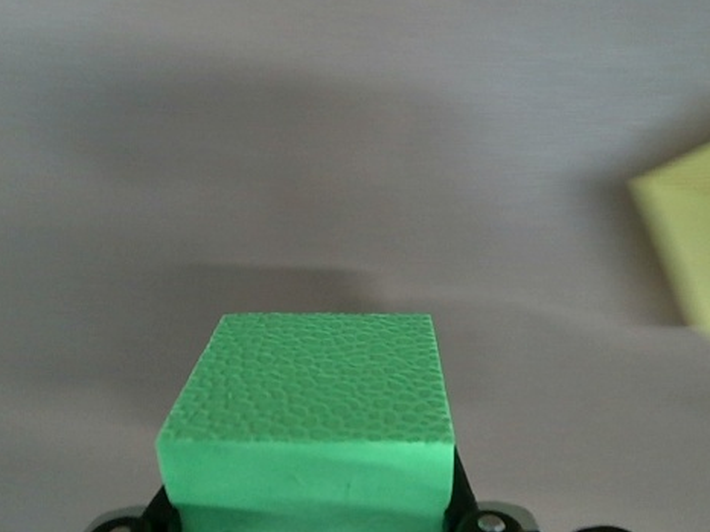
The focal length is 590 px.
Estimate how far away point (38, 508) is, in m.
0.25
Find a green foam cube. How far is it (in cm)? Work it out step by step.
Position in the image: (307, 438)
Edge pixels: (160, 465), (453, 465)
Apparent size = 453 - 160 = 293 px
Real size ≈ 5.8 cm
Distance = focal length × real size / apparent size = 590 × 5.8 / 293 = 11.7 cm
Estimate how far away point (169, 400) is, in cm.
23.5
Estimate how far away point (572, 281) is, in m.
0.22
